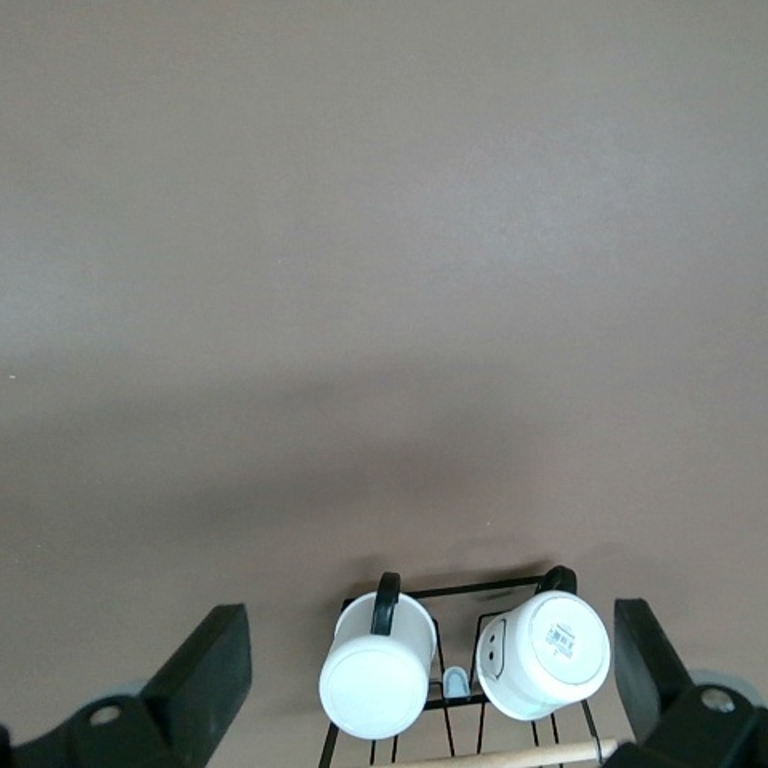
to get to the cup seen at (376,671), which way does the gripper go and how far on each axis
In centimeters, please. left: 6.2, then down: 19.7, then forward: 29.5
